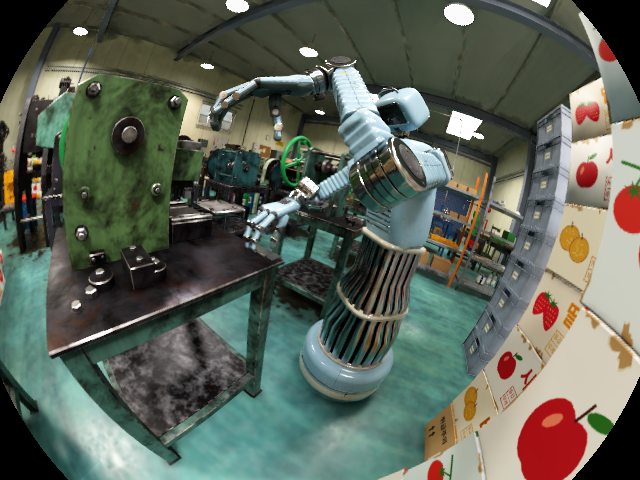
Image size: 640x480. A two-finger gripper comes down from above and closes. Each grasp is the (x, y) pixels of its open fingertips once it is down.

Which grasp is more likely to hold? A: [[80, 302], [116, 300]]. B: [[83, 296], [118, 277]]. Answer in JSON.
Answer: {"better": "B", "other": "misses"}

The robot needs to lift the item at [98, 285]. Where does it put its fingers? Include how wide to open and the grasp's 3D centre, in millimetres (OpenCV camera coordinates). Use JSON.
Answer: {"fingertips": [[81, 291], [116, 276]], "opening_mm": 85, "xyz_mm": [-403, 80, 223]}

